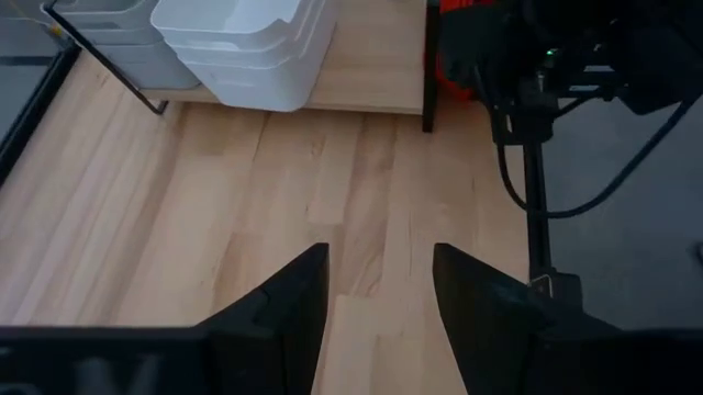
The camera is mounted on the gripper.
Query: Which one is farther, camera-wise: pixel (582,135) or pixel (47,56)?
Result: pixel (582,135)
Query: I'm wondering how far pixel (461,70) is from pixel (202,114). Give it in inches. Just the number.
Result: 14.9
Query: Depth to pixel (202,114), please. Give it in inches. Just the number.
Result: 20.3
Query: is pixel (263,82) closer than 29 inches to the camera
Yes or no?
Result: yes
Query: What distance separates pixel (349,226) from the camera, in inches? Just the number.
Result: 16.2
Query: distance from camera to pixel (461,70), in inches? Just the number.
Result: 12.0
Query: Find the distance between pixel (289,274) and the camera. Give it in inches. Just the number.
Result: 3.2
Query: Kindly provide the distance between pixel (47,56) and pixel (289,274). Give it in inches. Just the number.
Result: 30.6
